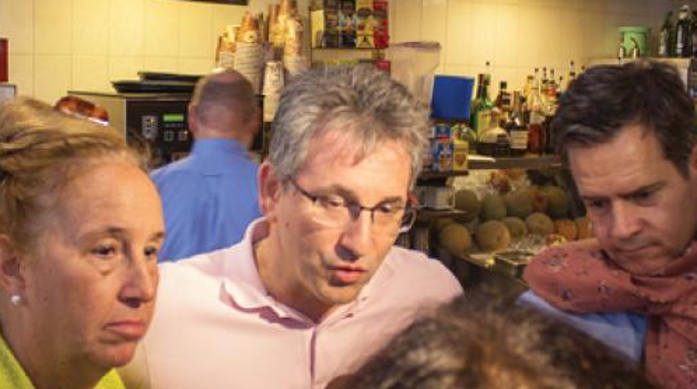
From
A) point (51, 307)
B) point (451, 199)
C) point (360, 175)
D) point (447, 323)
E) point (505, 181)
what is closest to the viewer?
point (447, 323)

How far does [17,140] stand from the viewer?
60.4 inches

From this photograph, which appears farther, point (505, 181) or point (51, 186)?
point (505, 181)

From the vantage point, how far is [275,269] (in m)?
1.82

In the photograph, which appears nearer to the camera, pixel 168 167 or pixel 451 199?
pixel 168 167

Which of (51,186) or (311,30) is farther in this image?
(311,30)

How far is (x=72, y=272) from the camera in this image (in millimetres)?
1460

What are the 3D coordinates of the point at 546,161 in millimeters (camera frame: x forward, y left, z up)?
(5612, -1072, 178)

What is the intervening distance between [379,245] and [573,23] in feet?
16.4

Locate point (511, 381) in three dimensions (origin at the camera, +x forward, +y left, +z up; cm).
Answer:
(65, -10, -12)

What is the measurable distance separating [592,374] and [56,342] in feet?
3.19

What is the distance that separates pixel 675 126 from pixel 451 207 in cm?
323

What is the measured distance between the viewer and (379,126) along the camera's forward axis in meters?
1.76

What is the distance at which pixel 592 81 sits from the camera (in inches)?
67.5

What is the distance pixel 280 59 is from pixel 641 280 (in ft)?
12.1

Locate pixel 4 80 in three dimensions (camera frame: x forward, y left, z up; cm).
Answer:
(418, 135, 45)

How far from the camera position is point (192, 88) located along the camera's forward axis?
4693mm

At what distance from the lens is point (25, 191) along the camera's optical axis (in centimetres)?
147

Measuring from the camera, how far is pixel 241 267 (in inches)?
72.4

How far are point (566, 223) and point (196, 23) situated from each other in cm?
217

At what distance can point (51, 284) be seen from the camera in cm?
146

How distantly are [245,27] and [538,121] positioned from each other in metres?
1.73

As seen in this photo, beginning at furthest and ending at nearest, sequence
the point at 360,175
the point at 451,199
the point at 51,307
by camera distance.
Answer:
the point at 451,199
the point at 360,175
the point at 51,307
